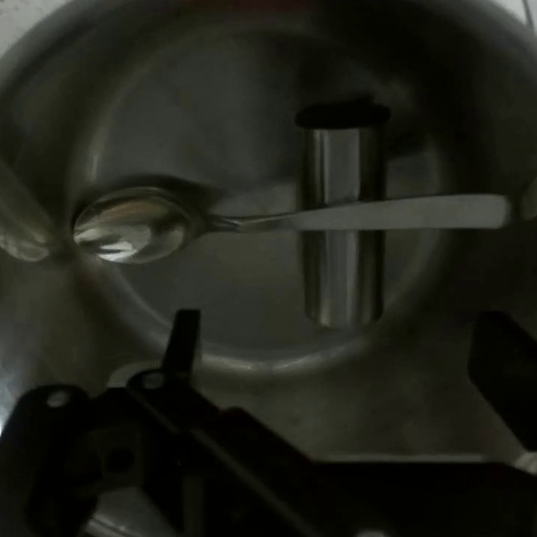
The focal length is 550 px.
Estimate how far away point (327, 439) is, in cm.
22.4
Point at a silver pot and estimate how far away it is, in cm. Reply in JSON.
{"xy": [147, 88], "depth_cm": 20.6}
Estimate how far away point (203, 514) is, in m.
0.101
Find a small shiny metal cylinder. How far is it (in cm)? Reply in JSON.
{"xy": [342, 176], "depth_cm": 18.7}
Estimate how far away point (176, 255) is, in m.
0.234
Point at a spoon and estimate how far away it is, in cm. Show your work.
Position in the image: (140, 224)
Opposite edges: (74, 225), (503, 225)
Size in pixels = 503 - 74 = 429 px
Actual size ~ 15.2 cm
Depth = focal length * actual size / size in pixels = 550 * 15.2 / 429 = 19.5 cm
